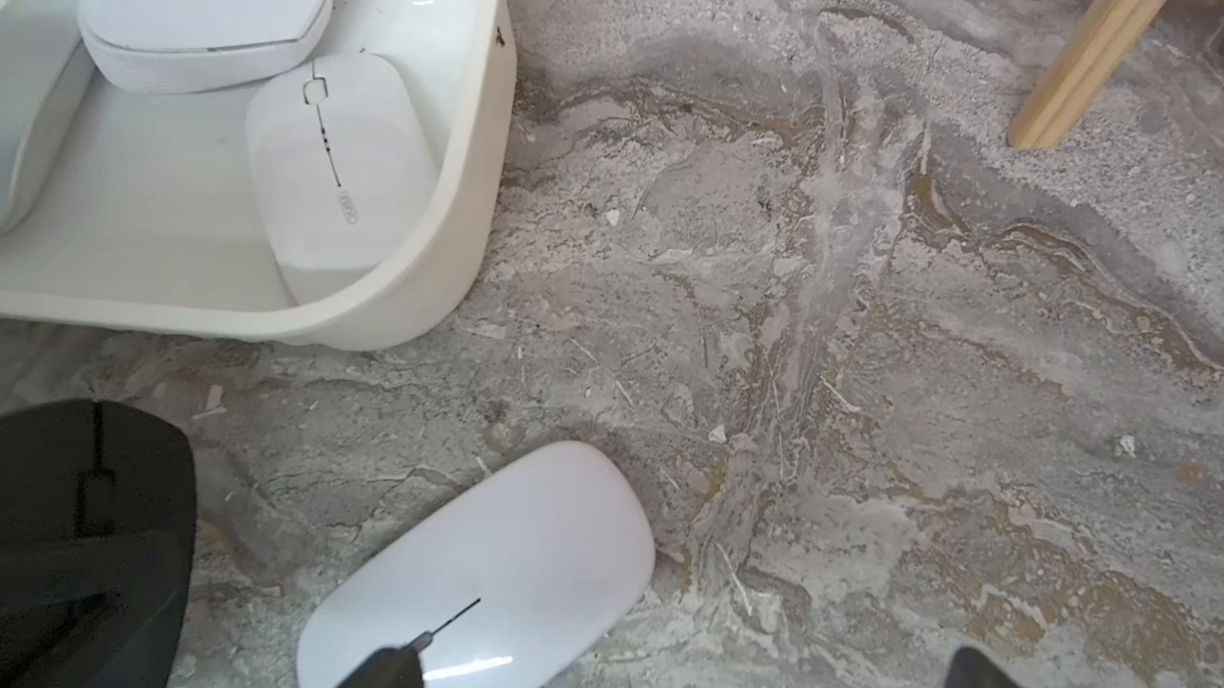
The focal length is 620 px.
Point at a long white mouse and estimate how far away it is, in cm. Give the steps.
Position in the image: (524, 567)
Endpoints: (416, 527), (539, 687)
Span in the image = √((539 - 416)² + (687 - 527)²) = 202 px
Physical span ≈ 5.8 cm
Depth = focal length × physical span / span in the image = 620 × 5.8 / 202 = 17.8 cm
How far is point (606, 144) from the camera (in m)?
0.25
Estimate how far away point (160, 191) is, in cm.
24.4
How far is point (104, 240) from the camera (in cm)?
23.8
